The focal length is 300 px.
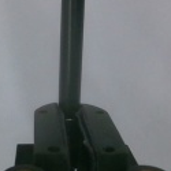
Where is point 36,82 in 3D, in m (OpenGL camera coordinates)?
(-0.027, 0.001, -0.158)

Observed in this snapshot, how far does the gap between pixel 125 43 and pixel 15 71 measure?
62 millimetres

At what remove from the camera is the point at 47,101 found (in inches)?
6.09

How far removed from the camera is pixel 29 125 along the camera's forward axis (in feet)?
0.49

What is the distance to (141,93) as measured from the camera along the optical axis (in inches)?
6.31

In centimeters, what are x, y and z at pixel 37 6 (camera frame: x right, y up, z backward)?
(-2.8, 4.6, -17.3)

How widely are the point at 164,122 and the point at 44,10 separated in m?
0.09

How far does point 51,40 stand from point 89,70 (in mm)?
27

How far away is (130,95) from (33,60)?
55 millimetres

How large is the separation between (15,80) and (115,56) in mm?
55

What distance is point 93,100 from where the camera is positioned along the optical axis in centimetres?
15.7

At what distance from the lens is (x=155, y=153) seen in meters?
0.15

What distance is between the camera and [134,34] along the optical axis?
0.563 ft

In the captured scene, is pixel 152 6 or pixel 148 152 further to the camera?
pixel 152 6

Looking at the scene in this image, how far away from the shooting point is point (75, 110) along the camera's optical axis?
10.5cm

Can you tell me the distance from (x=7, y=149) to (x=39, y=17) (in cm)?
7.7

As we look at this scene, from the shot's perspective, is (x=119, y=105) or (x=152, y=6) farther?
(x=152, y=6)

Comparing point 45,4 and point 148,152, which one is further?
point 45,4

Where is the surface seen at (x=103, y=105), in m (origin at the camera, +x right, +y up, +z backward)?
(0.009, -0.011, -0.156)

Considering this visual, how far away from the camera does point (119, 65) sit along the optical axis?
16.5cm

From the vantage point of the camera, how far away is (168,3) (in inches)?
7.08
